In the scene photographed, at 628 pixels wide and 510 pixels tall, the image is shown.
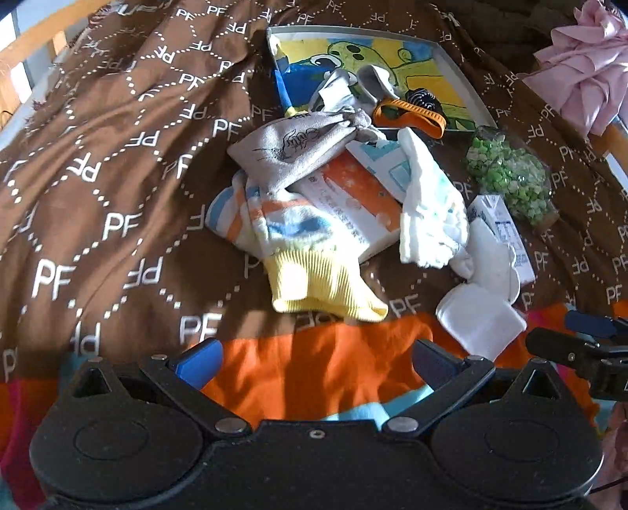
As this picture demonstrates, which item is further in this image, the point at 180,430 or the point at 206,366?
the point at 206,366

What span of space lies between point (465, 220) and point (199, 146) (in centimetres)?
28.7

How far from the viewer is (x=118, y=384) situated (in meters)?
0.068

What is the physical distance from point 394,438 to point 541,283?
1.212ft

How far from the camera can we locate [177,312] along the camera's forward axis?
0.653 feet

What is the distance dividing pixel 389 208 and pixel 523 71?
0.679 metres

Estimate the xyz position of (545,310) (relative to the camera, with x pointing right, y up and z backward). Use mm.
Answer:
(287, -50, -286)

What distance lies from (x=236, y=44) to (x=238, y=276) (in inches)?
14.26

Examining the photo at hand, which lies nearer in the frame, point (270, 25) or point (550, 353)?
point (550, 353)

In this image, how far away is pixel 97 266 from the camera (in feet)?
0.560

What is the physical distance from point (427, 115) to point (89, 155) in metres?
0.386

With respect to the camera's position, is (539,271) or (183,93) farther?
(539,271)

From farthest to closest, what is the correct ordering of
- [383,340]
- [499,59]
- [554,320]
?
[499,59], [554,320], [383,340]

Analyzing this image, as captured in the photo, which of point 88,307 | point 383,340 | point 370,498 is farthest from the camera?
point 383,340

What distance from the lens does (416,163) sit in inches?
9.14

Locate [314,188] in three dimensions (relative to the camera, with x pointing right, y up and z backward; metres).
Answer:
(-0.003, 0.071, -0.248)

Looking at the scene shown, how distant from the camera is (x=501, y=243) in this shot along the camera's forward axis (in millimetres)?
258

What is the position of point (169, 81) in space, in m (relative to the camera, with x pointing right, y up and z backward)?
(-0.173, 0.221, -0.257)

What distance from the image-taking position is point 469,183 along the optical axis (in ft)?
1.167

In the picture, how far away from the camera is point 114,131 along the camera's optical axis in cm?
21.2

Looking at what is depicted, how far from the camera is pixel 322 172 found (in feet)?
0.847

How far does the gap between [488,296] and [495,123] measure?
33.7cm

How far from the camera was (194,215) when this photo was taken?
0.248 metres
